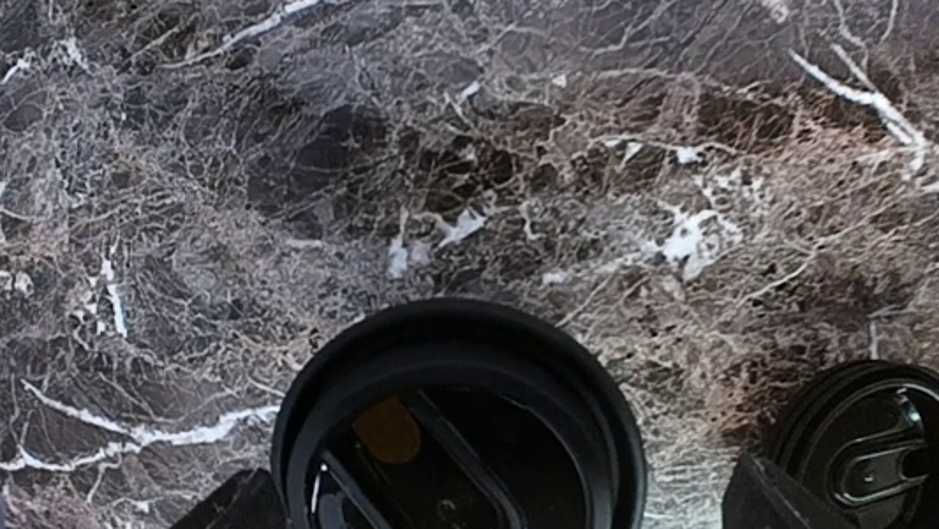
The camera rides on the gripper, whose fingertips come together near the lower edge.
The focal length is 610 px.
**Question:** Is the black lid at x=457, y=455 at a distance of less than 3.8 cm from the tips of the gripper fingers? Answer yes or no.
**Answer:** yes

